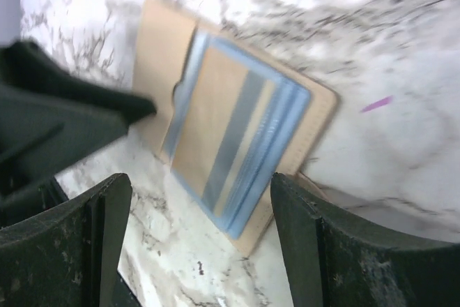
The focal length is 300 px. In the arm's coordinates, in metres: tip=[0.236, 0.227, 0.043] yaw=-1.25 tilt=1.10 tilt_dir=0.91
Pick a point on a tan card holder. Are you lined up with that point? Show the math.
Tan card holder: pixel (234, 128)
Going straight down, the gripper lands at: (246, 172)
Offset right in the image: about -0.008 m
Offset up in the image: about 0.025 m
Image right, in the arm's axes = (cos(yaw), sin(yaw)) = (cos(-1.25), sin(-1.25)) = (0.315, -0.949)
Image up, in the arm's axes = (-sin(yaw), cos(yaw)) = (0.949, 0.315)
Move = offset right * image right + offset up * image up = -0.008 * (0.315, -0.949) + 0.025 * (0.949, 0.315) = (0.021, 0.015) m
Target = tip + move = (0.236, 0.227) + (0.021, 0.015) = (0.257, 0.242) m
Length of the move = sqrt(0.021^2 + 0.015^2) = 0.026 m
Lined up (within 0.02 m)? 0.026 >= 0.02, so no
